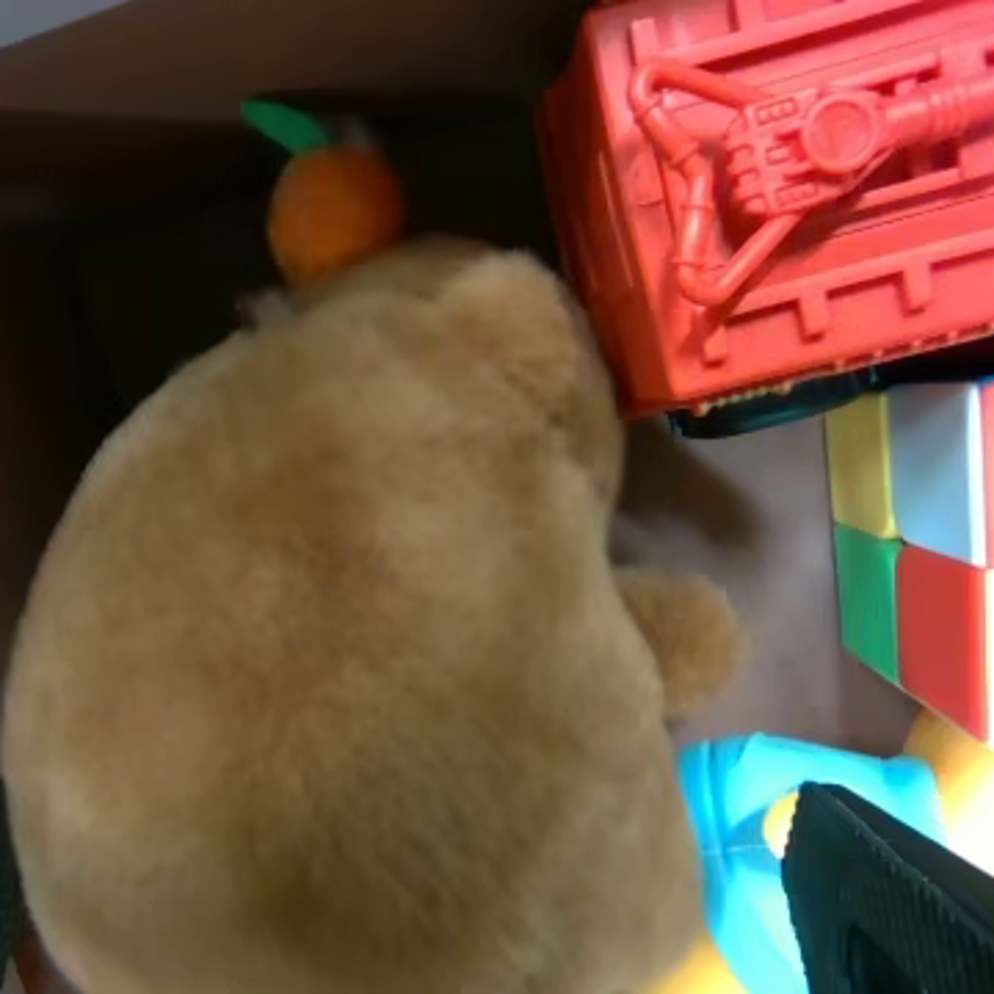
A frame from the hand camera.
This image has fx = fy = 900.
From the wrist cam's point of view, where is the brown plush toy at (352, 675) relative to the gripper's aim, horizontally and vertically, in mm?
-> left 6 millimeters and up 16 millimeters
What's the distance to the brown plush toy at (352, 675) from the camera position?
A) 92 millimeters
B) 47 millimeters
C) 65 millimeters
D) 33 millimeters
-> A) 92 millimeters
